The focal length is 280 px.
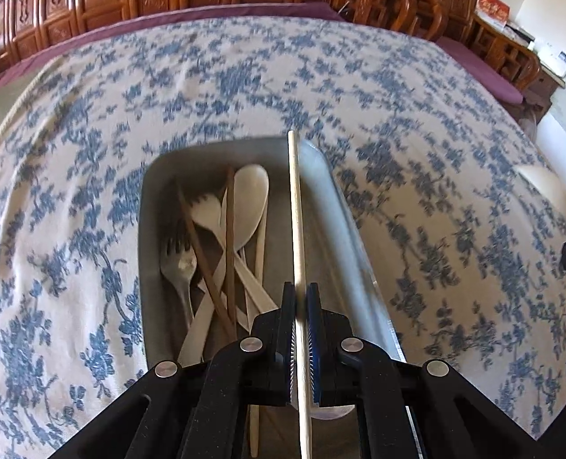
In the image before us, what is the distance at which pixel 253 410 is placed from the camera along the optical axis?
0.140 m

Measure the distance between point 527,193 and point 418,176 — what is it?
0.696 ft

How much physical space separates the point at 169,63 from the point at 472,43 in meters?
1.578

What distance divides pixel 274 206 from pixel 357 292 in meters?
0.095

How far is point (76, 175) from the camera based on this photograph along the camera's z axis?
21.6 centimetres

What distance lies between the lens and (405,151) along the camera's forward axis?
0.900ft

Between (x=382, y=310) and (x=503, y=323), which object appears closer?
(x=382, y=310)

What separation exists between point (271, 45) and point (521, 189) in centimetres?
45.0

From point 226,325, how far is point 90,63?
51.3 cm

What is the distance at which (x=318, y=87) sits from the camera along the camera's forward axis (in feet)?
1.046

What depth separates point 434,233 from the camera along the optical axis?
0.731ft

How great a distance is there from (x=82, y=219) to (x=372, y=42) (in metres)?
0.578

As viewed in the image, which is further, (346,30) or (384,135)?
(346,30)

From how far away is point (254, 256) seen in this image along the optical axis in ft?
0.633

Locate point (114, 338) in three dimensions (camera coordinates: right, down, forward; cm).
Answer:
(-11.8, 7.6, 15.4)

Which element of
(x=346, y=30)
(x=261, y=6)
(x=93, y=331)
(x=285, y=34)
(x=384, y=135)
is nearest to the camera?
(x=93, y=331)

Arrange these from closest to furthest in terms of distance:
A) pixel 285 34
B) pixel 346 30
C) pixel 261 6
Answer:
pixel 285 34 < pixel 346 30 < pixel 261 6

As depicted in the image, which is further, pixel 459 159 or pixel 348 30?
pixel 348 30

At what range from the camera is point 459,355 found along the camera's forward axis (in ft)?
0.549

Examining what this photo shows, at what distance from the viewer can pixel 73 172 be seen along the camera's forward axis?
218 millimetres

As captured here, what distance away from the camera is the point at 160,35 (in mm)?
391

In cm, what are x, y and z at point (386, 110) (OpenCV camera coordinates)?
(13.1, -15.3, 31.0)

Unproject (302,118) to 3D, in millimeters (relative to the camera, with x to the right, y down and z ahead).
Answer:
(20, -121, 281)
